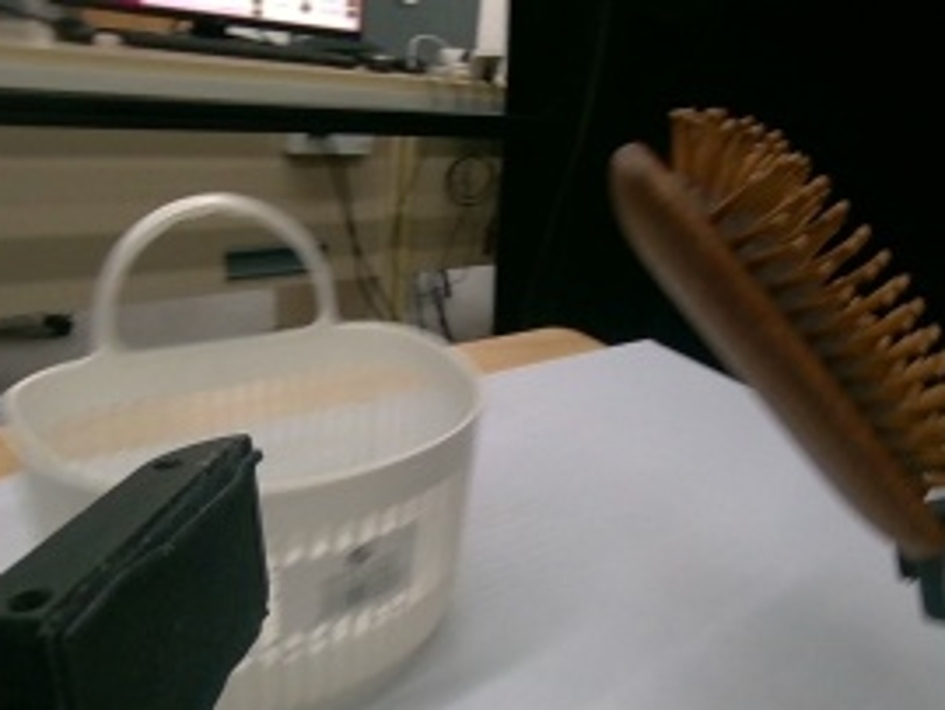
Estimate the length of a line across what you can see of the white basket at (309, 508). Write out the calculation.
True span: about 16.5 cm
Opposite edges: (92, 339), (440, 621)
Span in the image = sqrt((440 - 92)^2 + (621 - 339)^2) = 448 px
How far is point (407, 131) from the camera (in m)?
1.217
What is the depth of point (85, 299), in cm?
133.4
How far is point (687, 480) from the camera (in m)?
0.453
